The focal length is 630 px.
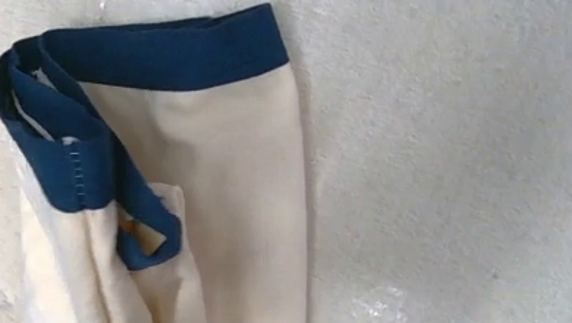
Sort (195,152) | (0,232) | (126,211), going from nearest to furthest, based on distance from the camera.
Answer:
(126,211)
(195,152)
(0,232)

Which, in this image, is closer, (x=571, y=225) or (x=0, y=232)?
(x=571, y=225)

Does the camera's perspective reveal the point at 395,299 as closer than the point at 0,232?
Yes

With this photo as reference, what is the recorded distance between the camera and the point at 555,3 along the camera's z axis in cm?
15.0

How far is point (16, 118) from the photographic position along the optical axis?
144mm

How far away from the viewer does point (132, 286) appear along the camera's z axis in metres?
0.148

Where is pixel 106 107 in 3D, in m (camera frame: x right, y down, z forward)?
(-0.048, -0.015, 0.164)

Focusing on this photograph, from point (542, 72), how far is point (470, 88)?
0.015 meters

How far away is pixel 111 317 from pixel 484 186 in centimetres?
9.6

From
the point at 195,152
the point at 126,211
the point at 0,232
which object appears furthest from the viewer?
the point at 0,232

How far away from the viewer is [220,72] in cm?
16.0

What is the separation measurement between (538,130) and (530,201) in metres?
0.017

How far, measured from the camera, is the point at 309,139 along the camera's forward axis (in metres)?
0.170

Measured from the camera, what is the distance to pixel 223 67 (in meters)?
0.160

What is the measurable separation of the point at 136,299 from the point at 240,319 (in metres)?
0.039

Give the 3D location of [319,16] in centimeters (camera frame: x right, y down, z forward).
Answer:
(0.7, -3.5, 16.2)

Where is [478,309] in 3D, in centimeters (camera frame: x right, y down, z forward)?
(4.9, 3.8, 17.0)

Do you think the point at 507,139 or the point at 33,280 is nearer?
the point at 507,139

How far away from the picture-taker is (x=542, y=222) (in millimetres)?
161

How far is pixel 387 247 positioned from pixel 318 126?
0.121 feet

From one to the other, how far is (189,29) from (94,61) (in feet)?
0.090

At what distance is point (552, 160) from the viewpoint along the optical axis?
0.516 ft

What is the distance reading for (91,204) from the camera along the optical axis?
0.447ft
